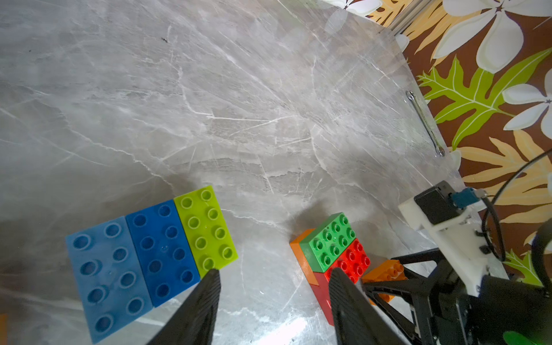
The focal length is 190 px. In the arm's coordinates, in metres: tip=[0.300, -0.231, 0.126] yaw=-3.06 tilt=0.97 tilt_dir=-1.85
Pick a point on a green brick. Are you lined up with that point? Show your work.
Green brick: pixel (330, 239)
Going straight down, the gripper lands at: (221, 271)
Offset right in the picture ~ 0.104 m
Offset up in the picture ~ 0.028 m
Picture right, in the arm's axes = (cos(yaw), sin(yaw)) = (cos(-3.06), sin(-3.06)) = (-0.997, -0.082)
Picture up, in the arm's axes = (-sin(yaw), cos(yaw)) = (0.082, -0.997)
Move = offset right * picture right + offset up * picture up = 0.104 * (-0.997, -0.082) + 0.028 * (0.082, -0.997) = (-0.101, -0.036) m
Target = tip + move = (0.300, -0.231) + (-0.101, -0.036) = (0.199, -0.267) m
Distance to move = sqrt((-0.101)**2 + (-0.036)**2) = 0.107 m
Lined up (within 0.02 m)? 0.107 >= 0.02, so no
